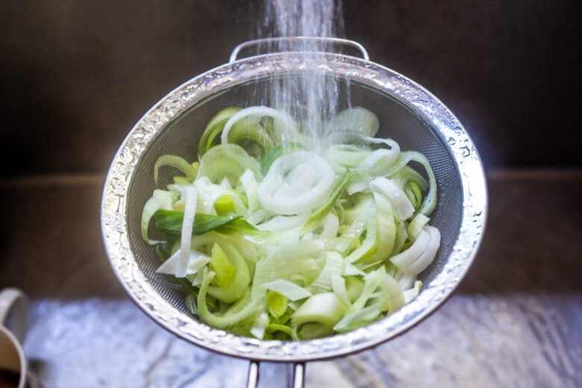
- depth at the white leek slice at [188, 220]: 39.3 cm
- sensor-to-surface at [319, 326] distance: 38.1 cm
- distance from camera to the surface at [196, 244]: 39.8 cm
